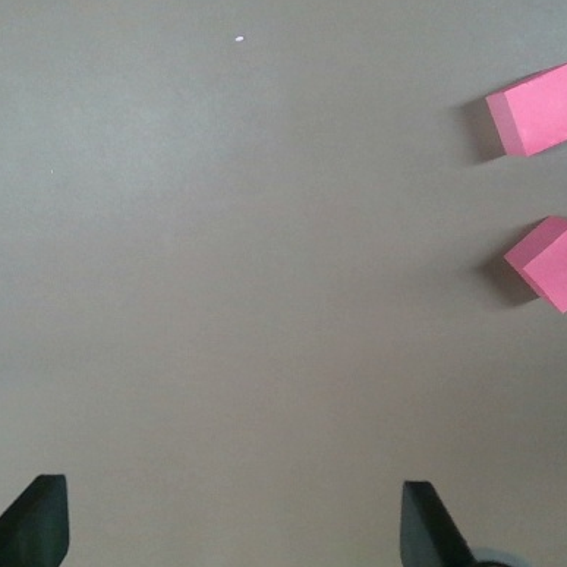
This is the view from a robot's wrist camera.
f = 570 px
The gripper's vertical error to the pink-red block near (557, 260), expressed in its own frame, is 6.3 cm up.
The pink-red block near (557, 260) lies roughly 44.7 cm from the fingertips.
